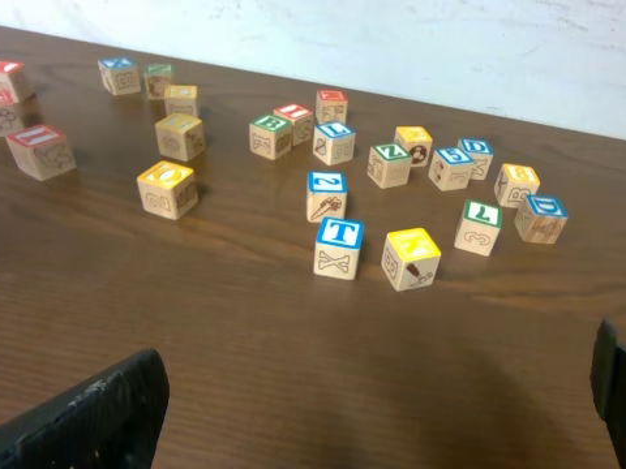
<question>Let me know whether the plain yellow cube at column 411, row 255 exceeds 100mm in width. (Y/N)</question>
<answer>N.</answer>
<question>What's the depth to the plain yellow cube at column 411, row 255? Answer in millimeters. Digits only.</question>
<answer>282</answer>
